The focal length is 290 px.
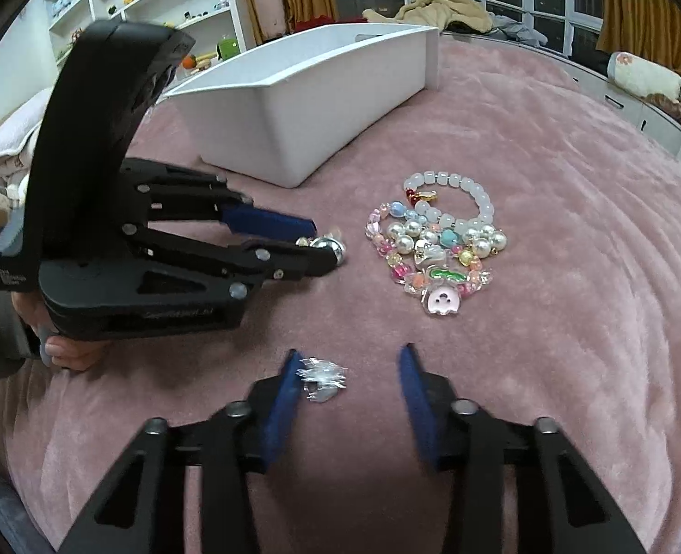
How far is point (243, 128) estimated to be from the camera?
0.622 ft

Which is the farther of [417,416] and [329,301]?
[329,301]

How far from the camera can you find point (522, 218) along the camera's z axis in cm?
15.8

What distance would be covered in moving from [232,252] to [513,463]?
12.7cm

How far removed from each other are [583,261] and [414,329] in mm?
118

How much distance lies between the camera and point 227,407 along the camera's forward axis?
0.076 metres

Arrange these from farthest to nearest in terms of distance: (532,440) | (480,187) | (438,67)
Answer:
(438,67), (480,187), (532,440)

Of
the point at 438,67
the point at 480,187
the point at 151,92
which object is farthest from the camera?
the point at 438,67

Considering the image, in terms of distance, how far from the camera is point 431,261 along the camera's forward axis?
0.491 ft

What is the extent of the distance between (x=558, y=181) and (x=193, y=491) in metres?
0.320

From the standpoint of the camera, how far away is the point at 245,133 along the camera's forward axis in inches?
7.58

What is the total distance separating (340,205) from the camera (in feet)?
0.640

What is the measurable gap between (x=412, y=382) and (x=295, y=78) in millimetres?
189

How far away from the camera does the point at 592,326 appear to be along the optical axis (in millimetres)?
99

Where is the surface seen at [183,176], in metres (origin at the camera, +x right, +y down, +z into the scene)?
(-0.091, -0.058, 0.139)

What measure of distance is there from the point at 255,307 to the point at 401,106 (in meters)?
0.295

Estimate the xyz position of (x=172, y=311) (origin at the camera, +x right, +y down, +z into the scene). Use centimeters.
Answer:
(-5.5, 1.1, 8.1)

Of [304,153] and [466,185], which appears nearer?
[466,185]

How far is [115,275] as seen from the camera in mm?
74

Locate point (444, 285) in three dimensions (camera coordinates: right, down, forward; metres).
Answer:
(0.052, 0.004, 0.135)

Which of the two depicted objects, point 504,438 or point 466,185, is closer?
point 504,438

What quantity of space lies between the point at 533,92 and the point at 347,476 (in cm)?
54.4

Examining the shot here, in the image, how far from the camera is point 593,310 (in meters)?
0.104
